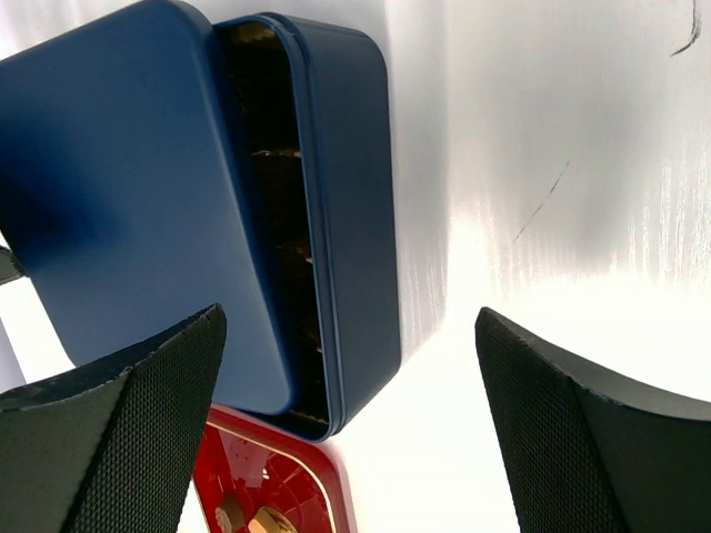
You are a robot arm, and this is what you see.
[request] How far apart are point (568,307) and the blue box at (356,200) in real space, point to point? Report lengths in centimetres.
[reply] 9.7 cm
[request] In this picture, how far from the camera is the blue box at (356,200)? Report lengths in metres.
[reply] 0.178 m
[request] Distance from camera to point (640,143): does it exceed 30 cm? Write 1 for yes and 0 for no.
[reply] 0
